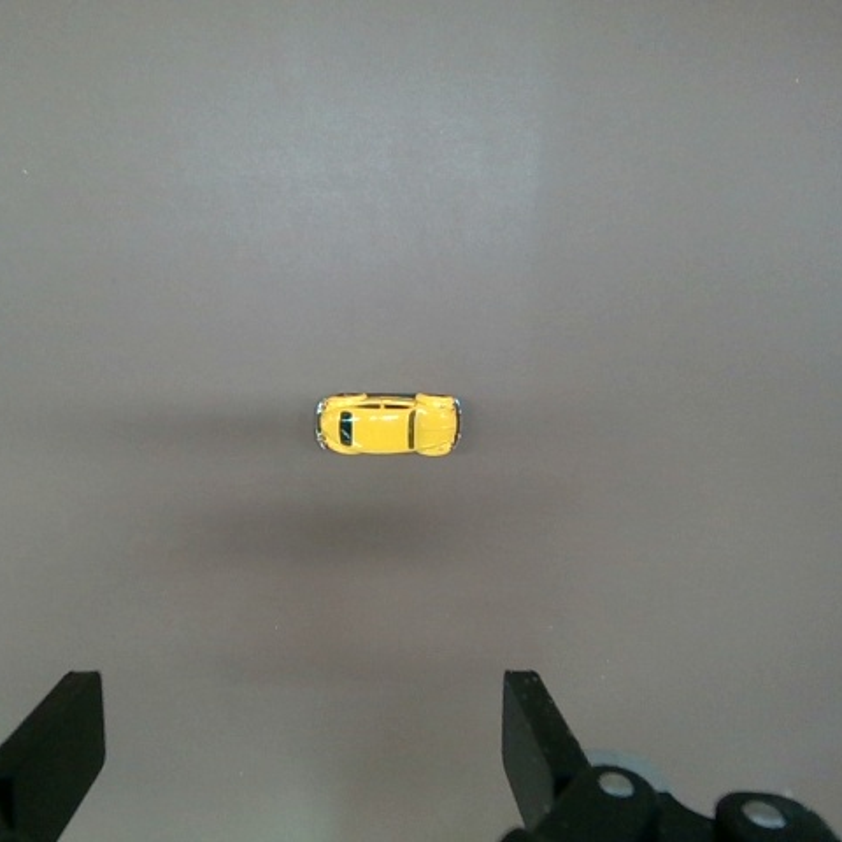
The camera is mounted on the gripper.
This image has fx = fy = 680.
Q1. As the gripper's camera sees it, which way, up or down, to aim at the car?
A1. up

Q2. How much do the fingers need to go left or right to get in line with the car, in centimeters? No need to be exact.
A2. right 4

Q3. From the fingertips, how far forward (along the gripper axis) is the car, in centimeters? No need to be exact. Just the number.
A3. 35

